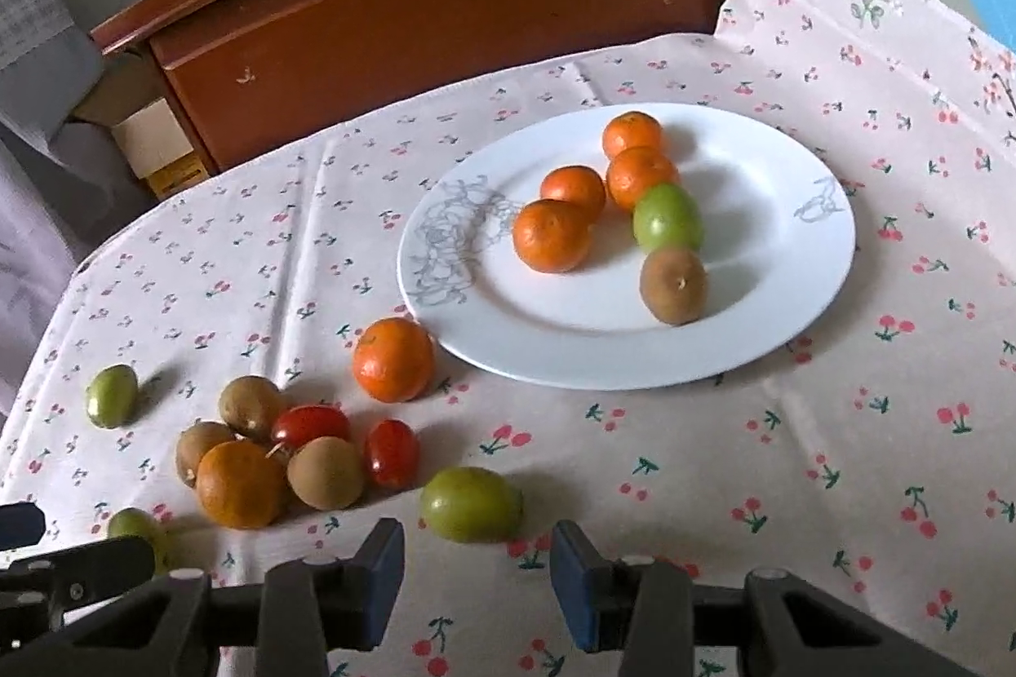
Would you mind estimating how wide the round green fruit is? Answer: 3.2cm
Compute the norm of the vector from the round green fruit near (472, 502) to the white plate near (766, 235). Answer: 16.7cm
